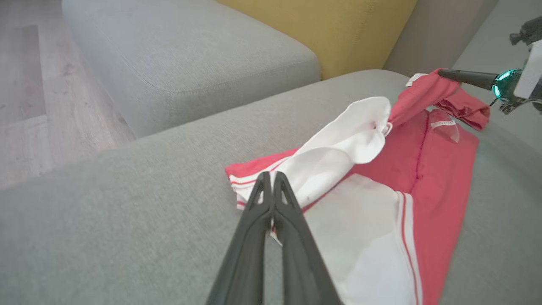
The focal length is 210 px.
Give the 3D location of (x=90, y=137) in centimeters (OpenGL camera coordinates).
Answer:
(-64.4, 8.6, -71.8)

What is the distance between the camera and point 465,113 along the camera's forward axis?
41.2cm

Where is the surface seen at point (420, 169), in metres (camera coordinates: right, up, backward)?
(0.196, -0.011, -0.268)

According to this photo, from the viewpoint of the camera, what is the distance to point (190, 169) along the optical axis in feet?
0.758

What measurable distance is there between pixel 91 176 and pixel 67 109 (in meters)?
0.873

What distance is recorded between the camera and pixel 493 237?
230mm

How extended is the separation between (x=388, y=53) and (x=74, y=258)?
998 mm

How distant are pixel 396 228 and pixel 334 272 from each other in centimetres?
8.4

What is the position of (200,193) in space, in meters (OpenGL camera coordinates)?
(-0.071, -0.032, -0.209)

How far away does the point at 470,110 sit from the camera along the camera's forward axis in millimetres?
413

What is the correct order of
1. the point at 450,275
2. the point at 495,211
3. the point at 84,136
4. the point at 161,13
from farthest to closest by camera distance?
the point at 84,136 > the point at 161,13 > the point at 495,211 > the point at 450,275

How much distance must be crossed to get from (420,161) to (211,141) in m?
0.284

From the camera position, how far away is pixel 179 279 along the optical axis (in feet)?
0.508

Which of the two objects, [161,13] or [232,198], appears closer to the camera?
[232,198]

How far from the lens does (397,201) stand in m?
0.225

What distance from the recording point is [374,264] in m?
0.179

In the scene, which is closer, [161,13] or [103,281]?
[103,281]

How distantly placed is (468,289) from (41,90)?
1.431 metres

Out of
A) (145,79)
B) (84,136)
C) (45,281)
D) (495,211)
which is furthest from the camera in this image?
(84,136)

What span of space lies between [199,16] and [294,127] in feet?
1.956

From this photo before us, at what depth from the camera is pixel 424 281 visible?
0.565 feet

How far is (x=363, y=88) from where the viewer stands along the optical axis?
45.1 cm

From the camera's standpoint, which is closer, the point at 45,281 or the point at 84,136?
the point at 45,281
